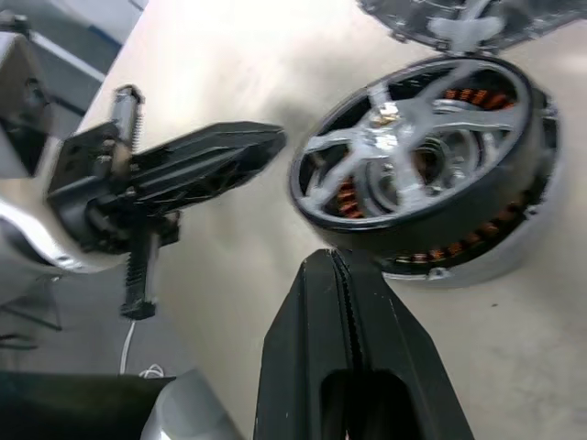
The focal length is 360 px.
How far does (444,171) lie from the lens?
123 mm

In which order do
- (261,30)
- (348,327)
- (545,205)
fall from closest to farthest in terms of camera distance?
(348,327), (545,205), (261,30)

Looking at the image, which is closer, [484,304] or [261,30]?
[484,304]

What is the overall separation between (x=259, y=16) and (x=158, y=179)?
0.200 metres

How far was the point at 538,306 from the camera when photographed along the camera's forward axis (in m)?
0.122

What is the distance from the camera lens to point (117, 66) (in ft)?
1.528

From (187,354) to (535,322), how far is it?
0.586 ft

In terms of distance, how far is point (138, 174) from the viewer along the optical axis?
6.24 inches

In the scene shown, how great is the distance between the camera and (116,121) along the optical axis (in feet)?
0.544

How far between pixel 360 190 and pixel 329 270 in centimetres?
6.8

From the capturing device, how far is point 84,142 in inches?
6.13

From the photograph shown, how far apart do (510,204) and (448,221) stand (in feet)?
0.070

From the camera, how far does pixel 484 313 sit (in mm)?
131

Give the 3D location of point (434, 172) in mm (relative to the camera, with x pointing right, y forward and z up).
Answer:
(50, 126, 17)

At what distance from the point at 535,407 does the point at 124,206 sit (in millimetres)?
172

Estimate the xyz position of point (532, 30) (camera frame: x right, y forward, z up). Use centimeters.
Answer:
(7.5, 11.1, 5.9)

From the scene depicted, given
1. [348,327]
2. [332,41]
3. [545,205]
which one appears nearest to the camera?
[348,327]

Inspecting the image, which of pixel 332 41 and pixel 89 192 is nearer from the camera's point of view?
pixel 89 192

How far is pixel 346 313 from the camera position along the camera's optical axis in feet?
0.220

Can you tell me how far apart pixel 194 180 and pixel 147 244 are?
0.039 m

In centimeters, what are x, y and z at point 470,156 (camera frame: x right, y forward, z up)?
(5.9, 11.9, 2.1)

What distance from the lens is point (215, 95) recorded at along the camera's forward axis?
0.295 metres

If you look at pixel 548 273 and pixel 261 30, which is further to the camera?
pixel 261 30
